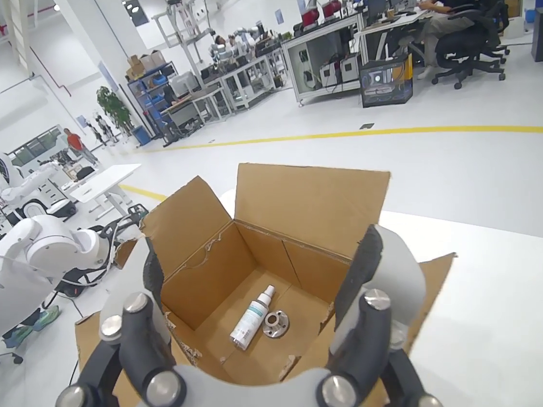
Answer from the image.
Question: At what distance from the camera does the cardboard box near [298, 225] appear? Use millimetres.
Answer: 376 mm

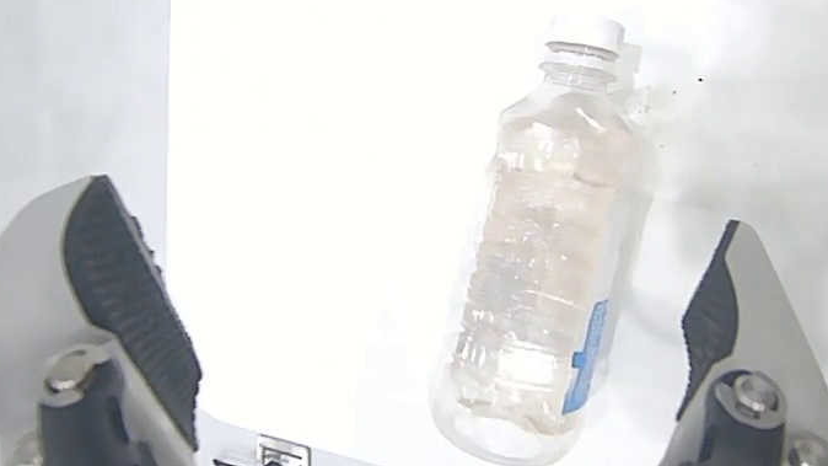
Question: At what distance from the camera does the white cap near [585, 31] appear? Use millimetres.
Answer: 259 mm

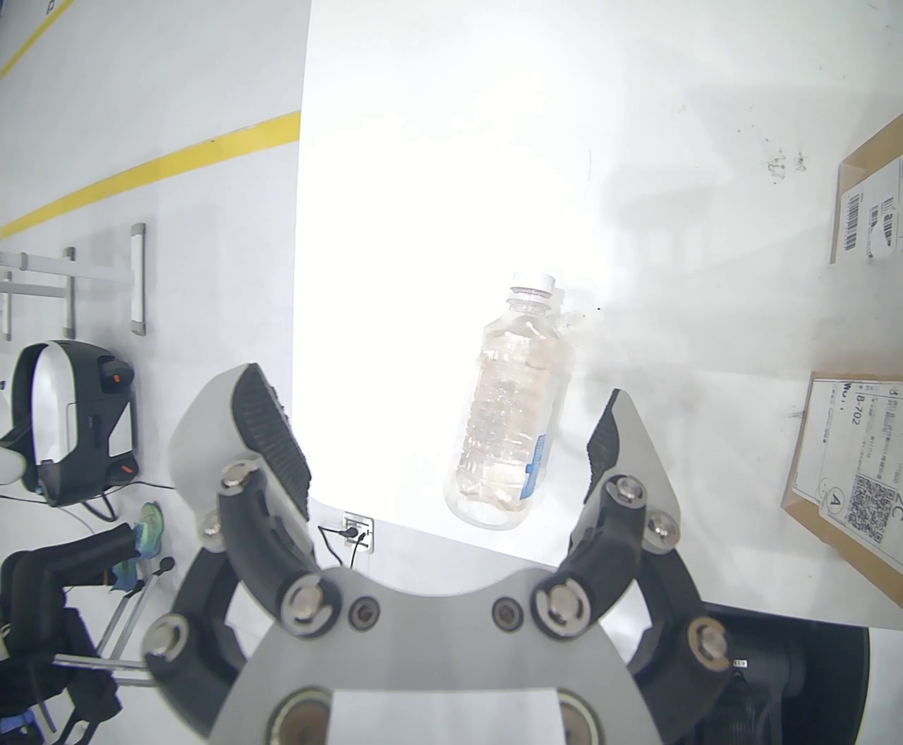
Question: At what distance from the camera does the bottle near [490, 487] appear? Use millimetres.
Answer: 290 mm

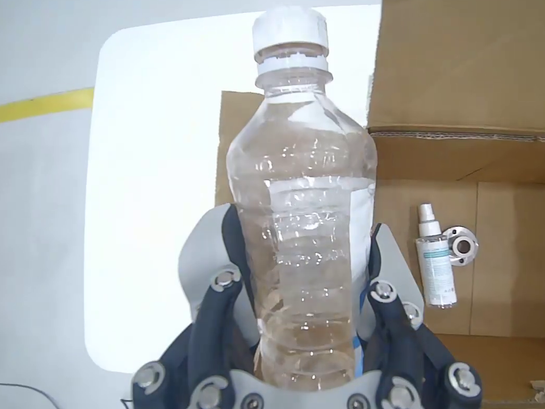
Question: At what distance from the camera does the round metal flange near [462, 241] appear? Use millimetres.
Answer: 342 mm

